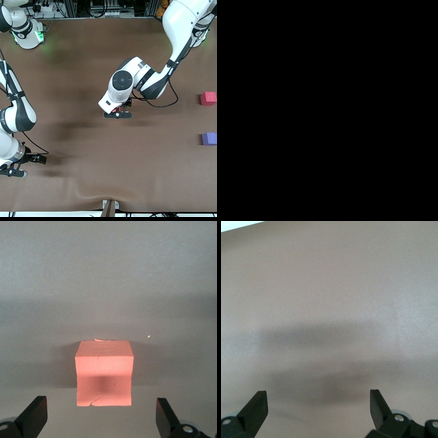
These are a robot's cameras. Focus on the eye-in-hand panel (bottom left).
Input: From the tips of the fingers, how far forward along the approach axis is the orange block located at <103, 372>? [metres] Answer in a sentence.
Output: To be level with the orange block located at <103, 372>, the gripper must still advance 0.031 metres.
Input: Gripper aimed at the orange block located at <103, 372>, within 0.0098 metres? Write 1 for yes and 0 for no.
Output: 0
